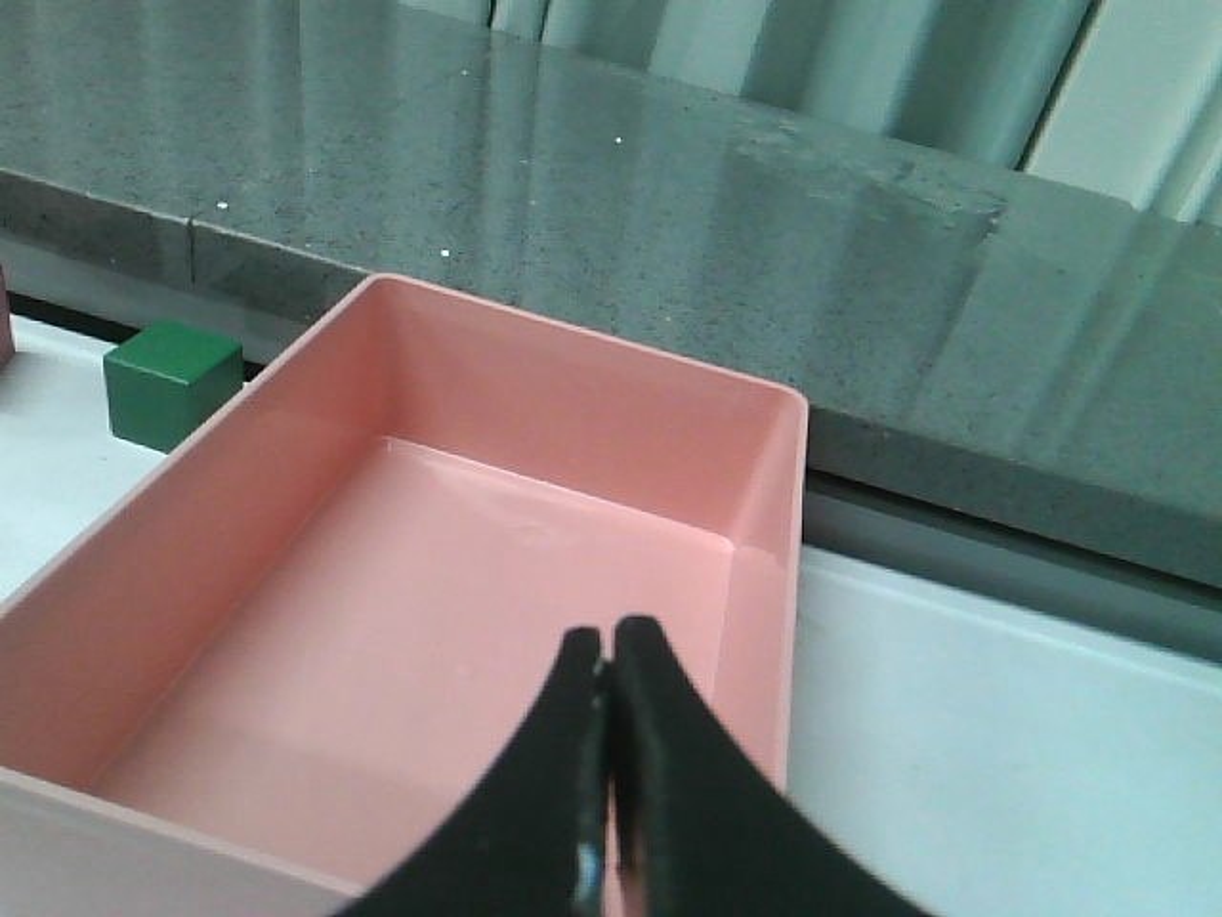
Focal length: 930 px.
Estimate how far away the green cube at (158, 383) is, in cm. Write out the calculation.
Actual size ≈ 7.2 cm
Edges: (111, 426), (216, 334)
Apparent size = √((216 − 111)² + (426 − 334)²) = 140 px
Distance from the camera = focal length × actual size / apparent size = 930 × 7.2 / 140 = 47.8 cm
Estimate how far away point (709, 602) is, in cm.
48.7
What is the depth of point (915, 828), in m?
0.41
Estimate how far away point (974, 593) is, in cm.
54.9
